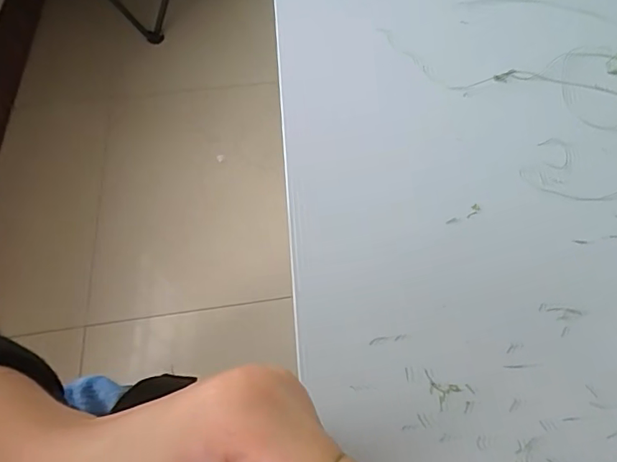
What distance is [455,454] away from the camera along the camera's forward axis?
18.1 cm

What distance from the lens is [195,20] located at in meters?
1.28

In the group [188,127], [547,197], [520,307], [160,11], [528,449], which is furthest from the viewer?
[160,11]

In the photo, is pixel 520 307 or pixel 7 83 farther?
pixel 7 83

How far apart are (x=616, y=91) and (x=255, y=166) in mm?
896

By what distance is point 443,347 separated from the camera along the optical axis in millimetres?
200

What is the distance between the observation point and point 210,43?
127.9 centimetres

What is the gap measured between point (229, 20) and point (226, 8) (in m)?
0.04

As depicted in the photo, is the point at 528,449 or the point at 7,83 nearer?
the point at 528,449

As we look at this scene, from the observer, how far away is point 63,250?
1.34 metres

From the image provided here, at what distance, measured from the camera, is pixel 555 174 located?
232 mm

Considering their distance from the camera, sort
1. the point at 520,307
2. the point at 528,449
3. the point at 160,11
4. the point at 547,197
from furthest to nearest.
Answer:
the point at 160,11, the point at 547,197, the point at 520,307, the point at 528,449

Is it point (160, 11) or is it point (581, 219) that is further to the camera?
point (160, 11)

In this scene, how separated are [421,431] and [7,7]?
1444mm

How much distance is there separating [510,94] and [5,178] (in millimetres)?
1366

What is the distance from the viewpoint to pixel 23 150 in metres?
1.30

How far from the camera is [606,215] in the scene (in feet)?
0.72

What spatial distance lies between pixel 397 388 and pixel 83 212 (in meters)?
1.29

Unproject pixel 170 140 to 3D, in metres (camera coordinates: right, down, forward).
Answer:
(-0.318, -0.213, 1.191)

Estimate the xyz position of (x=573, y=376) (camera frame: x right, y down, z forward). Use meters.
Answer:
(0.107, 0.059, 0.190)

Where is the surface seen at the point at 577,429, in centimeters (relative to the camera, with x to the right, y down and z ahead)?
(10.4, 7.7, 18.2)

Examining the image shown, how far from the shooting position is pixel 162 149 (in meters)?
1.20

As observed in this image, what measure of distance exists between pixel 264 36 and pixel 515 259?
3.563 ft
